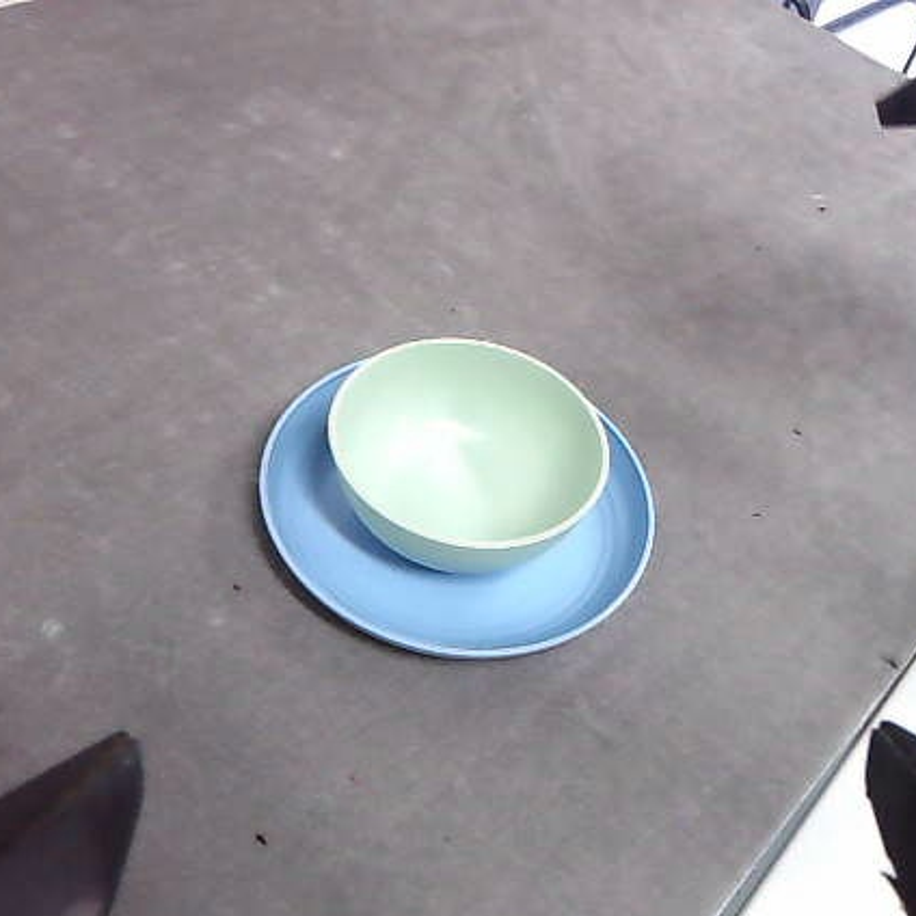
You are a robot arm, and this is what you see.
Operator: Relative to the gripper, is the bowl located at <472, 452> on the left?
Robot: Yes.
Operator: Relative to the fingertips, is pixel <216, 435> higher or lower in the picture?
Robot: Higher.
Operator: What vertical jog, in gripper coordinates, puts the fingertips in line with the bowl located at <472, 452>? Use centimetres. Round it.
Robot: Down by 8cm.
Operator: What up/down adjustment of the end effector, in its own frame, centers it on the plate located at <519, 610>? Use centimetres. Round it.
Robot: Down by 14cm.
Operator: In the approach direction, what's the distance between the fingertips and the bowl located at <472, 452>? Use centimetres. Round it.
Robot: 41cm.
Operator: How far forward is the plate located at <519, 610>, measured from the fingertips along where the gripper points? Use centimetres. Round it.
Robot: 33cm.
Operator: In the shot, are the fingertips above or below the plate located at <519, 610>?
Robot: Below.
